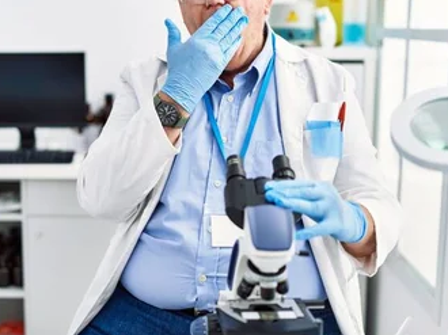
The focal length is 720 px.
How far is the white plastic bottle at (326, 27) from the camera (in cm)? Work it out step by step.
Endpoints: (324, 6), (328, 48)
Real span ≈ 17.4 cm
Span in pixels = √((328 − 324)² + (48 − 6)²) = 42 px
Distance from the camera = focal length × real span ÷ span in pixels = 720 × 17.4 ÷ 42 = 298.3 cm
